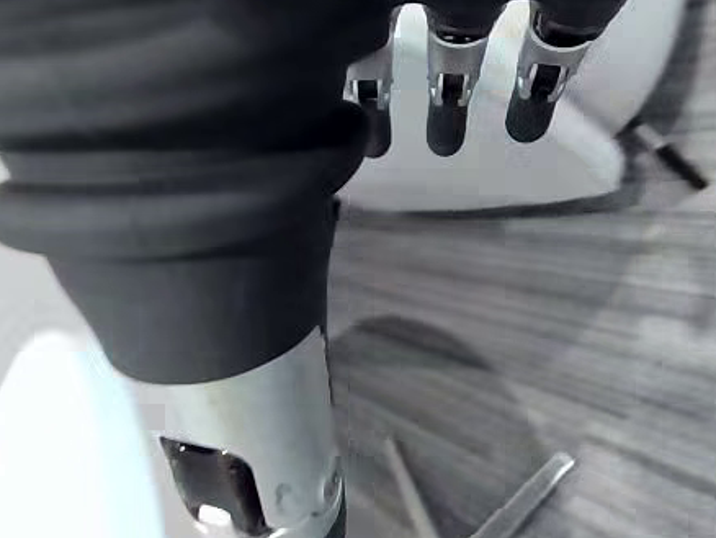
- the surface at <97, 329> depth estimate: 2.6in
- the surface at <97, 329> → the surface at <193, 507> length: 1.3in
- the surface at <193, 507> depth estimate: 3.2in
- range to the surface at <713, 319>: 20.3in
